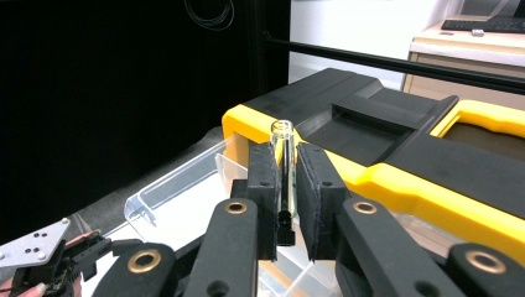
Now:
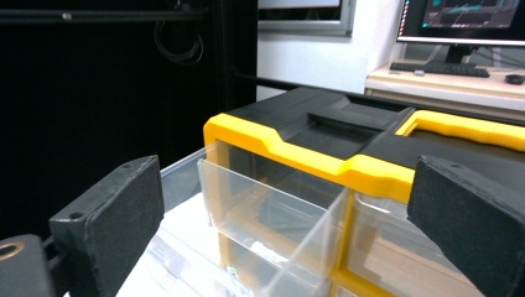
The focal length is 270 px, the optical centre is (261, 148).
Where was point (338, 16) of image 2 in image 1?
out of view
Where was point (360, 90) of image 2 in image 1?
[404, 56]
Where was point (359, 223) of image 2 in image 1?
hidden
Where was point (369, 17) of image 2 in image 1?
out of view
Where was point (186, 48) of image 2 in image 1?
[217, 12]
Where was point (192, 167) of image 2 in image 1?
[209, 160]
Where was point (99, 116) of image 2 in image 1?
[135, 86]
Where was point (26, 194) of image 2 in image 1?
[77, 159]
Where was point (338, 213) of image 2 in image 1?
hidden
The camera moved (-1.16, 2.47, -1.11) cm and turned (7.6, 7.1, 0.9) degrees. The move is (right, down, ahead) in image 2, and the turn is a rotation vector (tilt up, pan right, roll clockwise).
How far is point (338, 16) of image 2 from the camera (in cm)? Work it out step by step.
Same point in image 1: out of view, so can't triangulate
Depth by eye ≈ 132.3 cm
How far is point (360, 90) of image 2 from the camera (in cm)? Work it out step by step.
Same point in image 1: (404, 56)
Lens distortion: small
Corrected for the turn = (404, 56) rotated by (-7.6, -7.1, -0.9) degrees = (359, 96)
Shift in y = 96 − 90 = 6 px, too small to triangulate
Depth by eye ≈ 136.3 cm
